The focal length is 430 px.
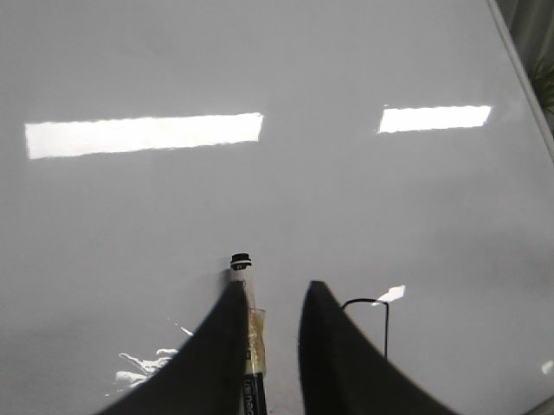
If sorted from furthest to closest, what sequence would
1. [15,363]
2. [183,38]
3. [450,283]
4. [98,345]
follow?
[450,283], [183,38], [98,345], [15,363]

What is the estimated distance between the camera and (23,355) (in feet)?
0.814

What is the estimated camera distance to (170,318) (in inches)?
11.45

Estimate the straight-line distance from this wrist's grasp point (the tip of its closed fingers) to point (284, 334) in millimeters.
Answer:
223

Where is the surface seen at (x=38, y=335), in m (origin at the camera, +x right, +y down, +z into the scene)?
(-0.141, 0.086, 0.254)

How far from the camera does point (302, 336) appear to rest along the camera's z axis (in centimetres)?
10.7

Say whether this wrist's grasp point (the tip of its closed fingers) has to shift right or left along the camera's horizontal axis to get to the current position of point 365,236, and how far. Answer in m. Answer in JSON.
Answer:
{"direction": "right", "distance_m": 0.080}

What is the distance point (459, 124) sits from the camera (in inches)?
19.26

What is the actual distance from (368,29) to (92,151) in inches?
12.70

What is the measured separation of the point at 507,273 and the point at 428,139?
0.530 feet

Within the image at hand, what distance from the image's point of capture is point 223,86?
0.370 metres

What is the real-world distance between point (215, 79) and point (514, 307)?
370mm

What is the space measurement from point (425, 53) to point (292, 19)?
0.175 m

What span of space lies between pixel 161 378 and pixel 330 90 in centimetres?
38.3

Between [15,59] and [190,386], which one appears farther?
[15,59]

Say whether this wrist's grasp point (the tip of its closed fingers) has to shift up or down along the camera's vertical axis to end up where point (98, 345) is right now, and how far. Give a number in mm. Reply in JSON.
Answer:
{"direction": "down", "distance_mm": 63}

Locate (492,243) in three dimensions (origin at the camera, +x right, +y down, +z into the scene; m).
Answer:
(0.226, 0.056, 0.453)

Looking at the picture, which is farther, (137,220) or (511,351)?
(511,351)

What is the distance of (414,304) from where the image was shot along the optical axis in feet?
1.267

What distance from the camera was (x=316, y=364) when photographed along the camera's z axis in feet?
0.289

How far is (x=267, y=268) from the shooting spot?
0.335m

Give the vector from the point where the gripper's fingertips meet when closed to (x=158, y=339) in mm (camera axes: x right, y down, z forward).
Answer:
(-78, 65, 167)

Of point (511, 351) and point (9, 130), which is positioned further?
point (511, 351)

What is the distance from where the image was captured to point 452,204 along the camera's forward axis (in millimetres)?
446

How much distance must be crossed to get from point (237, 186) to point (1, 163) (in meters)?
0.161

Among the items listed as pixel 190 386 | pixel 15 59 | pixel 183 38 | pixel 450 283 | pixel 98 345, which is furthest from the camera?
pixel 450 283

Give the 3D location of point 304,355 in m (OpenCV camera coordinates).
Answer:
(0.006, 0.040, 0.104)
